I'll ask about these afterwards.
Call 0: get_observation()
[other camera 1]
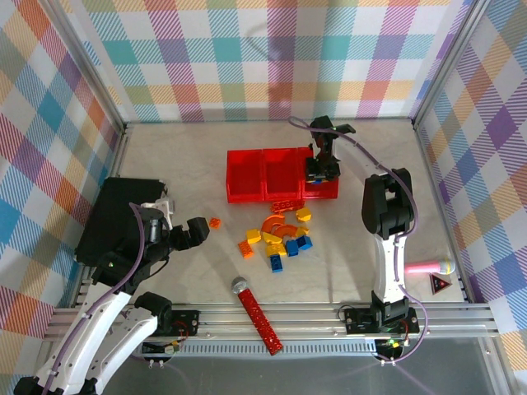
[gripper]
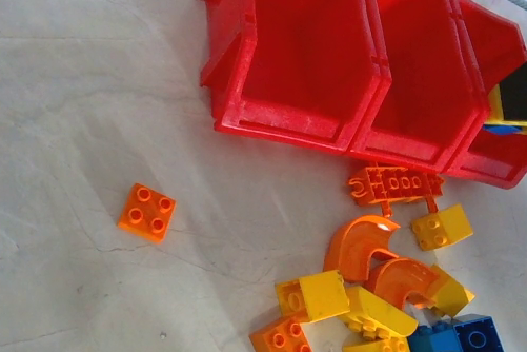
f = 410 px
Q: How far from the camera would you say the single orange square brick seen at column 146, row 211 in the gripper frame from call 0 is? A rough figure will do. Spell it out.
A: two hundred seventy-seven millimetres
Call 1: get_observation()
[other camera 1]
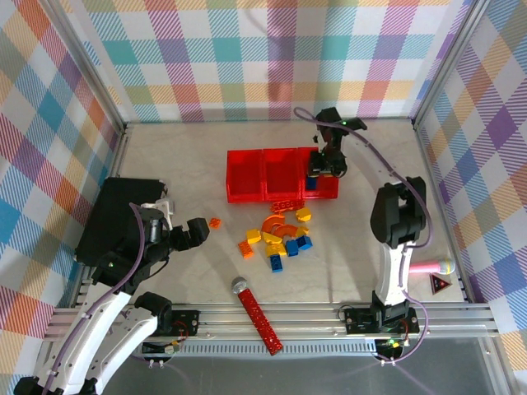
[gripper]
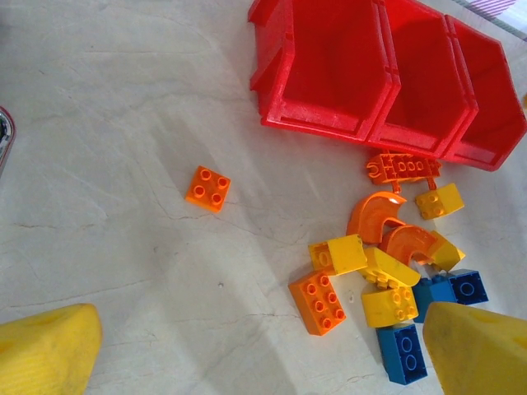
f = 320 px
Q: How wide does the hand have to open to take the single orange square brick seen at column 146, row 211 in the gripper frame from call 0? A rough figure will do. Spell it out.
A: thirty-one millimetres
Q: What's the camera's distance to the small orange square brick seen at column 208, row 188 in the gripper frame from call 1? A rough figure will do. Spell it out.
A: two hundred seventy-five millimetres
